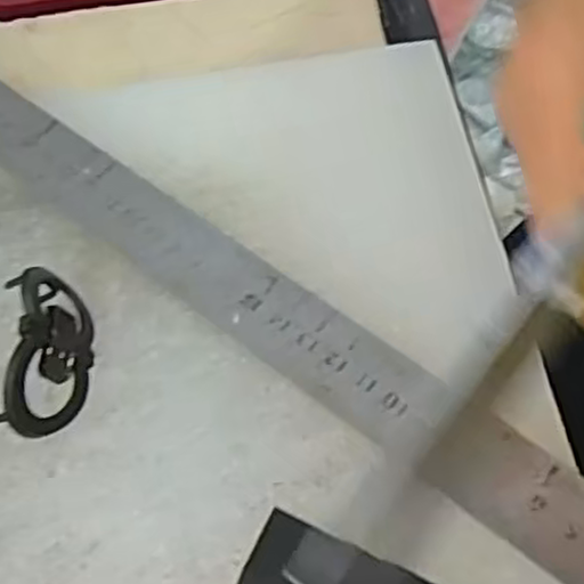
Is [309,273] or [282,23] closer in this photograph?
[309,273]

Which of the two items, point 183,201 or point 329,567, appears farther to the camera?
point 183,201

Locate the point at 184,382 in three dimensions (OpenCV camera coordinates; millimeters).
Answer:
(-30, 25, 229)

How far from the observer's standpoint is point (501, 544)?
20.3 cm

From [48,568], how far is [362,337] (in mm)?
102

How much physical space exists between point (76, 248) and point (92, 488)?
7.6cm

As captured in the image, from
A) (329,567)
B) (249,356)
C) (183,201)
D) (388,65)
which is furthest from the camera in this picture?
(388,65)

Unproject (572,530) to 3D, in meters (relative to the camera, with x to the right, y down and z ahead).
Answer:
(0.067, 0.057, 0.205)

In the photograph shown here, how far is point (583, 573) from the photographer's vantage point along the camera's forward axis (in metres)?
0.201

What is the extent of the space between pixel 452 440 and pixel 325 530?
4.0cm

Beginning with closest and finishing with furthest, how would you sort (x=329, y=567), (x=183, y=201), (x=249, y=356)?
(x=329, y=567) → (x=249, y=356) → (x=183, y=201)

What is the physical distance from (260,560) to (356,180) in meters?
0.122

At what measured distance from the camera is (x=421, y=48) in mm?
287

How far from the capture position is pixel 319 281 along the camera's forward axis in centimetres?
24.4

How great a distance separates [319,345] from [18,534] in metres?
0.093

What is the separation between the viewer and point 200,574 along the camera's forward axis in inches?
8.01

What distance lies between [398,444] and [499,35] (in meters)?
1.357

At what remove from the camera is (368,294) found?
0.240 m

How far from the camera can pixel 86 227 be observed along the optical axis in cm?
25.4

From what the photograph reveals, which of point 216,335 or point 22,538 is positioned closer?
point 22,538

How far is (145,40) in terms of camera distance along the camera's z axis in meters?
0.326

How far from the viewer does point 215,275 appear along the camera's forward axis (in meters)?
0.242

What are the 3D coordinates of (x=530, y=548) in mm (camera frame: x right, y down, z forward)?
(57, 61, 203)
